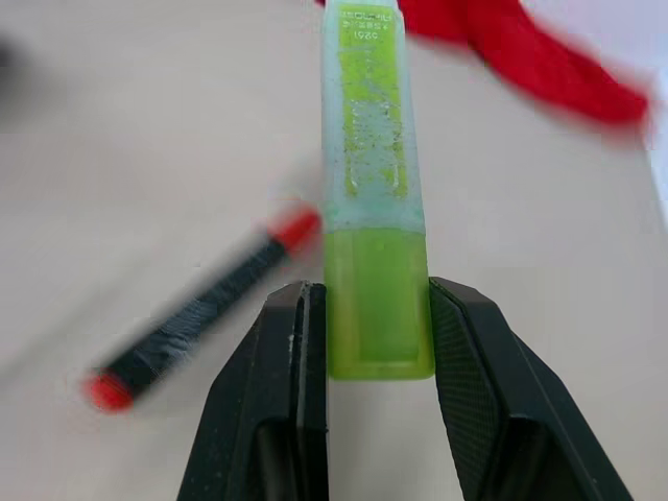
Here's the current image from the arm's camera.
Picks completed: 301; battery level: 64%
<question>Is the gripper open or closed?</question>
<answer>Closed on a green object</answer>
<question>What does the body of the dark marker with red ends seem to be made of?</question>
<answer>It seems to be made of plastic.</answer>
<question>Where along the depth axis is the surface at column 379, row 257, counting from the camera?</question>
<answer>approx. 93 mm</answer>
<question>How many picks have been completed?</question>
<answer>301 picks</answer>
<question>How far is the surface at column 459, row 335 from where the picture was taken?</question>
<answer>approx. 72 mm</answer>
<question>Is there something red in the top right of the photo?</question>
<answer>Yes, there is.</answer>
